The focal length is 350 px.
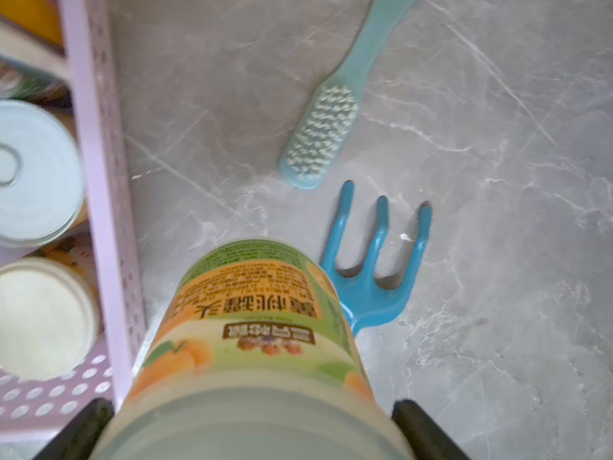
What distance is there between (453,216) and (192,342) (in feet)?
0.873

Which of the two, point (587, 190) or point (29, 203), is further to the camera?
point (587, 190)

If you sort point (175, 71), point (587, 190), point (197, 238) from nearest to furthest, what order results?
point (175, 71)
point (197, 238)
point (587, 190)

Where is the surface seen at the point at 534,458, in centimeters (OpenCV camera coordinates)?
(20.0, 19.2, 36.5)

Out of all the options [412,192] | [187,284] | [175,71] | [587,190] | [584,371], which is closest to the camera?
[187,284]

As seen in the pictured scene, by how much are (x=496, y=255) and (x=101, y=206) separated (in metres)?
0.296

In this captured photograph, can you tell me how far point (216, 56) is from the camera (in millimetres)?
236

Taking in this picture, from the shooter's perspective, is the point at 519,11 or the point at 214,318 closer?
the point at 214,318

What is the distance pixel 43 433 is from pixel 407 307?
268 mm

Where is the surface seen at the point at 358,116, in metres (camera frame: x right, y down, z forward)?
(0.035, -0.079, 0.267)

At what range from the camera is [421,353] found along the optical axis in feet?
1.047

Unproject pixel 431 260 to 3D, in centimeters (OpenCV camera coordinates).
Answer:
(9.5, 2.2, 30.3)

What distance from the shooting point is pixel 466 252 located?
30.8cm

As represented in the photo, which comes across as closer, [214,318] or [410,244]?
[214,318]

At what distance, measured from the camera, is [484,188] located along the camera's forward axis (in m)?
0.300

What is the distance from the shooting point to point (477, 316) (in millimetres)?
322

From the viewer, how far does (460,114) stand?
28.4cm

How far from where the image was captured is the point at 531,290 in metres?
0.327

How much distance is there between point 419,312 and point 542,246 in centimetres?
10.9

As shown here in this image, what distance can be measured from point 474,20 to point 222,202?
0.218 meters

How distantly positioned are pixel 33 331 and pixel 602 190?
0.419 meters

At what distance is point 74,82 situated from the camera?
0.150m

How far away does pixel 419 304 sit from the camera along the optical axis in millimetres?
309
